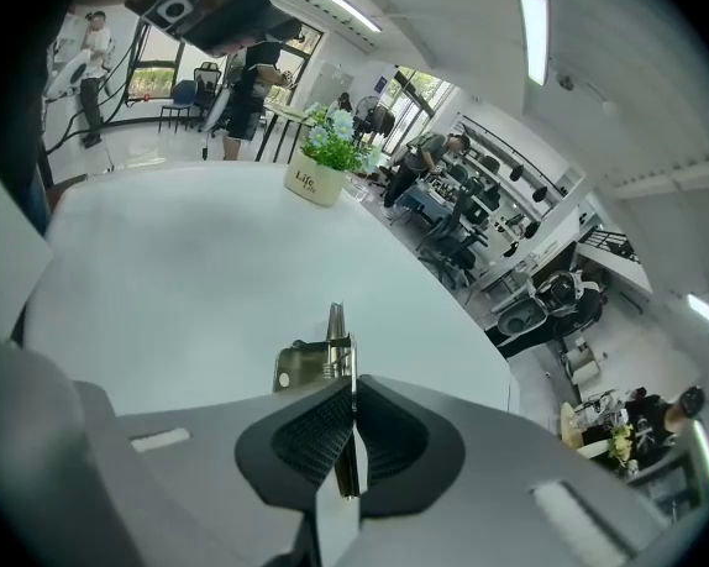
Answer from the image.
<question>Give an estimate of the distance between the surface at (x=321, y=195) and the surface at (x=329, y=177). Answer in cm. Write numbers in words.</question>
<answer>four centimetres</answer>
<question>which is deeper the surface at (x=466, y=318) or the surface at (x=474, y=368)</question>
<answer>the surface at (x=466, y=318)</answer>
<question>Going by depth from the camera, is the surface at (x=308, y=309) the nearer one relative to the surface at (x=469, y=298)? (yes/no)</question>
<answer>yes</answer>
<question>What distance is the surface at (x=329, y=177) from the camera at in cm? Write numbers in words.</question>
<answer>thirty-four centimetres</answer>
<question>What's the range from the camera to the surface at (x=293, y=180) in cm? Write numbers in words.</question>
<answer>thirty-four centimetres</answer>
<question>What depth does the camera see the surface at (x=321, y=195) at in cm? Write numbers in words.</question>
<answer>thirty-six centimetres</answer>
